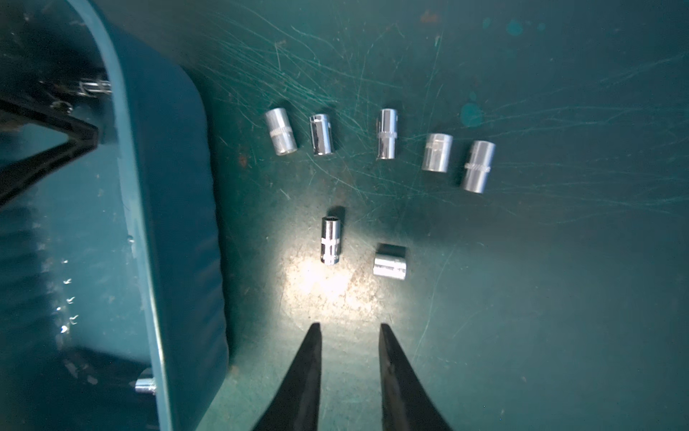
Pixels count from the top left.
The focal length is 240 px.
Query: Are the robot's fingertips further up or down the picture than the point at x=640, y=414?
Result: up
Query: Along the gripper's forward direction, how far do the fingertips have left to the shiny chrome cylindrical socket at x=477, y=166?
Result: about 6.4 cm
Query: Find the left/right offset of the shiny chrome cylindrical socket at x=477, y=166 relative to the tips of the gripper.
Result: 7.1 cm right
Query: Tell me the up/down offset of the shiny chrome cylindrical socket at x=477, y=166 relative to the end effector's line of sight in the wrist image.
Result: 4.9 cm up
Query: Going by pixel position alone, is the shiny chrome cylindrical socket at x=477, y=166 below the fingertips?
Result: no
